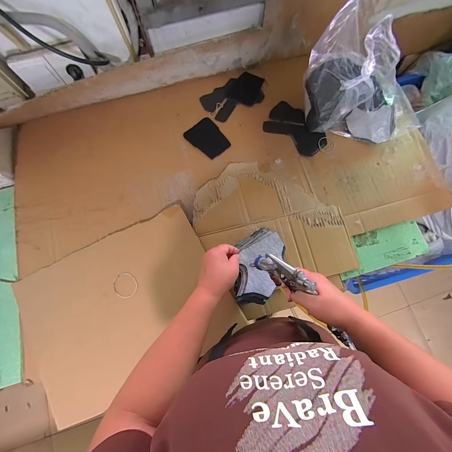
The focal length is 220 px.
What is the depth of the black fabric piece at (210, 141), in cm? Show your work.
Endpoints: (195, 124), (219, 155)
Physical size ≈ 11.7 cm
Size in pixels = √((219 - 195)² + (155 - 124)²) = 39 px
Depth = focal length · physical size / size in pixels = 220 · 11.7 / 39 = 66.0 cm
